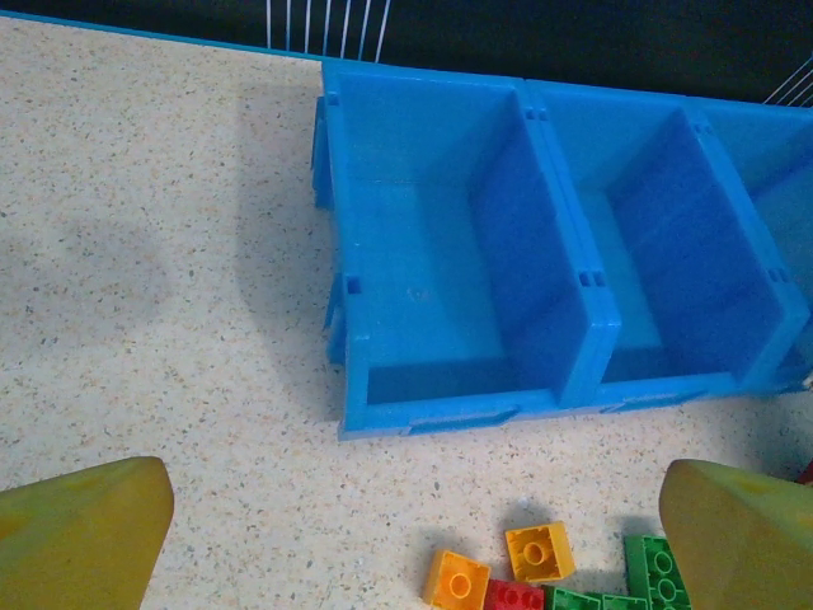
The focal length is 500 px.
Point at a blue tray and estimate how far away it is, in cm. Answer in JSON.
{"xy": [557, 250], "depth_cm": 31.7}
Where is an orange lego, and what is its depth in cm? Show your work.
Position in the image: (540, 553)
Edge pixels: (510, 558), (569, 549)
Span in pixels = √((569 - 510)² + (558 - 549)²) = 60 px
Actual span ≈ 3.9 cm
Distance from the camera = focal length · actual span / span in pixels = 500 · 3.9 / 60 = 32.5 cm
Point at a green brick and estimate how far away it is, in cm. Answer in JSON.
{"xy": [653, 577], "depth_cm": 32.6}
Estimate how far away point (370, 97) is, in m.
0.345
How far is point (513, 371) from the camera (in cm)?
37.8
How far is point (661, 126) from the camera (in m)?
0.406
